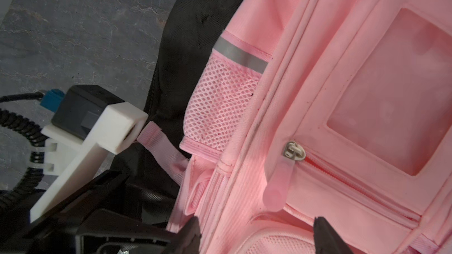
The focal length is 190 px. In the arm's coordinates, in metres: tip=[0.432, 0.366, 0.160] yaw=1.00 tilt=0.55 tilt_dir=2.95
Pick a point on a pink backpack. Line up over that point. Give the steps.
Pink backpack: pixel (352, 119)
Spot straight below the gripper: (265, 204)
Offset right in the image ~ 0.058 m
Offset up in the image ~ 0.054 m
Image right, in the arm's axes = (cos(yaw), sin(yaw)) = (cos(1.00), sin(1.00)) = (0.540, 0.841)
Image up, in the arm's axes = (-sin(yaw), cos(yaw)) = (-0.841, 0.540)
Move = offset right * image right + offset up * image up = 0.058 * (0.540, 0.841) + 0.054 * (-0.841, 0.540) = (-0.014, 0.078) m
New position = tip + move = (0.432, 0.366) + (-0.014, 0.078) = (0.418, 0.444) m
Length of the move = sqrt((-0.014)**2 + 0.078**2) = 0.079 m
Lined up before moving (within 0.02 m)? 0.079 >= 0.02, so no
